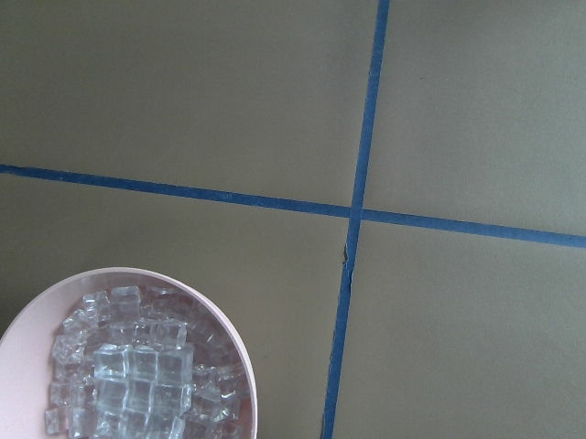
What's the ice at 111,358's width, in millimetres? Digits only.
27
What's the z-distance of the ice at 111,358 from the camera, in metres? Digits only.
0.334
